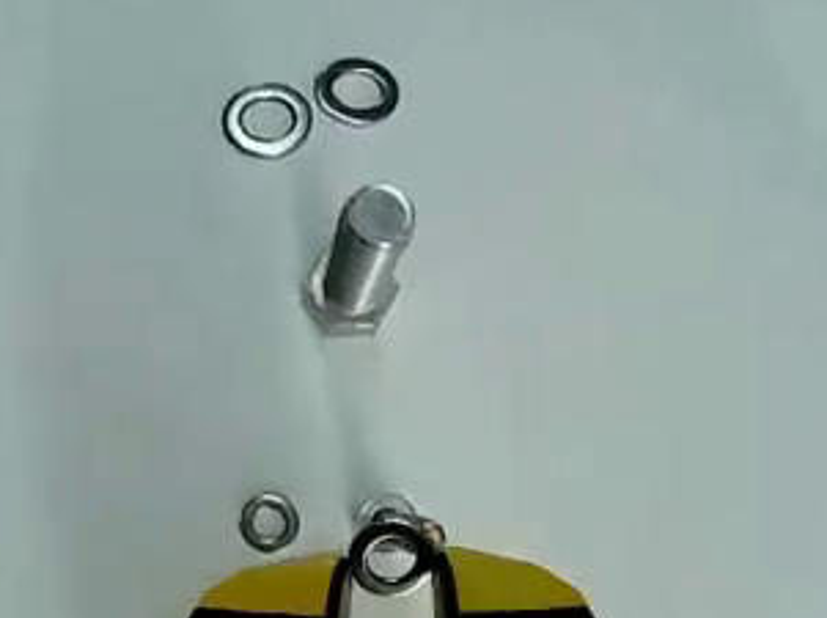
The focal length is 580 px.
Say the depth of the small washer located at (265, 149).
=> approx. 21.6 cm
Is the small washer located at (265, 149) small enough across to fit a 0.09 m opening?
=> yes
